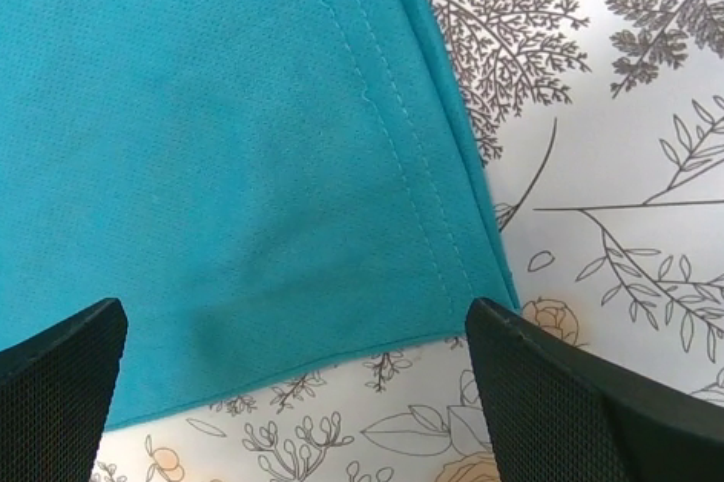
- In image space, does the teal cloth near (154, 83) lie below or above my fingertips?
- above
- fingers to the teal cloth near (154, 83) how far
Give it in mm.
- 76 millimeters
